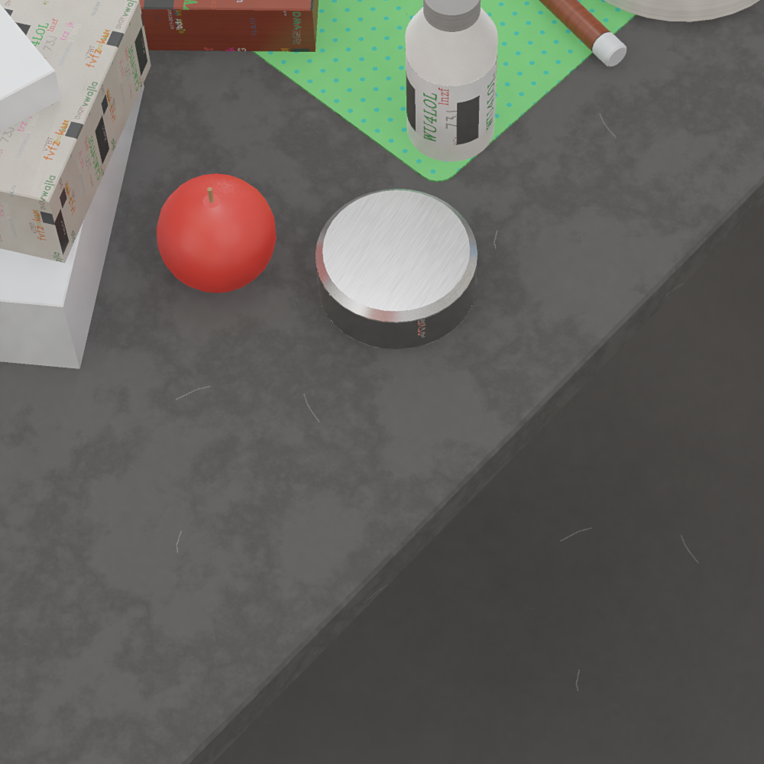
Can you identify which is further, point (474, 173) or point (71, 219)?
point (474, 173)

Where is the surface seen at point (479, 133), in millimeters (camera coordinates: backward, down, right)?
(-1163, -137, 54)

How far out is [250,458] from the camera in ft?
3.548

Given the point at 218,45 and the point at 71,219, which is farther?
the point at 218,45

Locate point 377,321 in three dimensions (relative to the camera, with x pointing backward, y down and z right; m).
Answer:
(-1.087, -0.031, -0.003)

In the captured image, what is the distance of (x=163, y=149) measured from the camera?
1.186 m

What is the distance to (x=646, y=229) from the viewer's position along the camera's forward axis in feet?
3.775

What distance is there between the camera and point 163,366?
111.1 centimetres

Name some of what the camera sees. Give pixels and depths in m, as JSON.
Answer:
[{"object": "bottle", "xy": [451, 79], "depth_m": 1.115}]

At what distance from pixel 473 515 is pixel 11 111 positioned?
3.037 feet

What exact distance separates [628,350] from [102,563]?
1007mm

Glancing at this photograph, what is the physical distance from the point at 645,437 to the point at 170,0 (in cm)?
86.4

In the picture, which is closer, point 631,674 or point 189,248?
point 189,248

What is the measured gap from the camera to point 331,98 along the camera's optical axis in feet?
3.941

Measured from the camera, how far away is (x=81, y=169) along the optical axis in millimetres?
1064

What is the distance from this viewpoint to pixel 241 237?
1093mm

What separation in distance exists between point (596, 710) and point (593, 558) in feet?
0.474

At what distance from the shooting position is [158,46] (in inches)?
47.96
